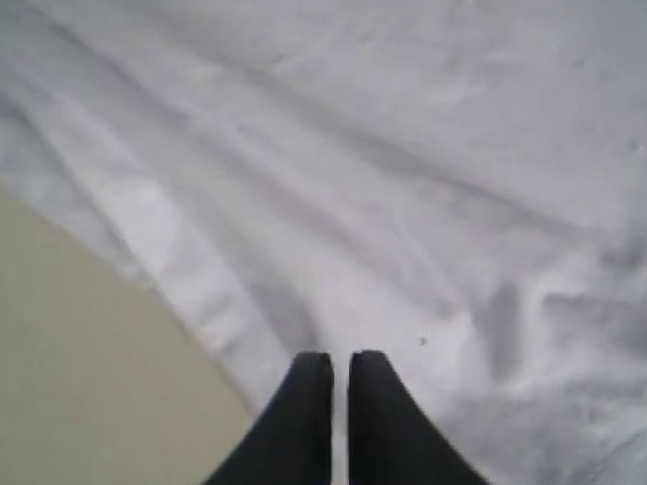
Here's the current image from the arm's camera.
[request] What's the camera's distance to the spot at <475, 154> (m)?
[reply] approx. 0.225 m
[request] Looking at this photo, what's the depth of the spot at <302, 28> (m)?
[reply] approx. 0.229 m
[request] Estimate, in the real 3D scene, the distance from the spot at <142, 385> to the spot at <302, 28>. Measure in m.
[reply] approx. 0.145 m
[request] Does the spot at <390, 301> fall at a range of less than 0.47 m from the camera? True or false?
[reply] true
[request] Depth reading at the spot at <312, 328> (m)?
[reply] approx. 0.238 m
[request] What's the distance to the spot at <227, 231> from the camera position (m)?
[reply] approx. 0.238 m
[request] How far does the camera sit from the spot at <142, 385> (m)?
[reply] approx. 0.257 m
